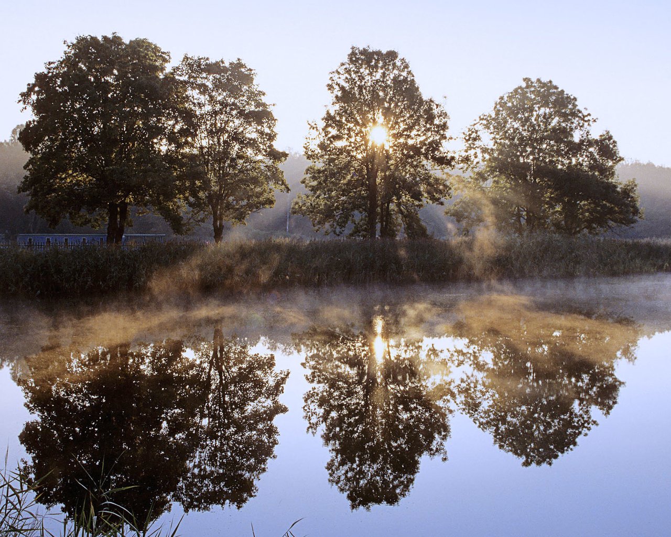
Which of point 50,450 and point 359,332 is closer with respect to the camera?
point 50,450

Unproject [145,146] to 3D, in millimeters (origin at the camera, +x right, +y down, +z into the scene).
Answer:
(-9172, -5899, 24844)

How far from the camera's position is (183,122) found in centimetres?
2670

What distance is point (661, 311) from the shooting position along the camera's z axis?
38.3 feet

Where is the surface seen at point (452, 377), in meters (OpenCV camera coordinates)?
(1.49, 1.39, 6.54)

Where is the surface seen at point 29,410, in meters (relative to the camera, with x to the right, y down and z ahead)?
(-3.18, 1.47, 5.33)

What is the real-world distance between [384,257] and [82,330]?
1189 cm

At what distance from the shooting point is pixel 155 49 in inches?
1099

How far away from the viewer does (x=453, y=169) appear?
28906mm

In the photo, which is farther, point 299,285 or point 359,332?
point 299,285

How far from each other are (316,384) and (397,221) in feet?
79.1

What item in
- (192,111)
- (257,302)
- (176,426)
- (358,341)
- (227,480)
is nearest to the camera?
(227,480)

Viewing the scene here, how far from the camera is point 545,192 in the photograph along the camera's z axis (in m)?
33.5

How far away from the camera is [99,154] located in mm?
24266

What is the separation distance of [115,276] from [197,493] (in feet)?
38.3

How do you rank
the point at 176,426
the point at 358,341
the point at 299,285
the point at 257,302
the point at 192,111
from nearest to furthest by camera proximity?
the point at 176,426, the point at 358,341, the point at 257,302, the point at 299,285, the point at 192,111

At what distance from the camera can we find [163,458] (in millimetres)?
4238

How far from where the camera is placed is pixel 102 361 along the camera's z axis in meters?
7.11

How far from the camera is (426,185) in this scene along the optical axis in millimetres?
27547

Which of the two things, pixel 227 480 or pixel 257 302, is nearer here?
pixel 227 480

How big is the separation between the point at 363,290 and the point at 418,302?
2.66m

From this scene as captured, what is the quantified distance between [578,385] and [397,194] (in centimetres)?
2138

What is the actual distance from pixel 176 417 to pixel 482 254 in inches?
666
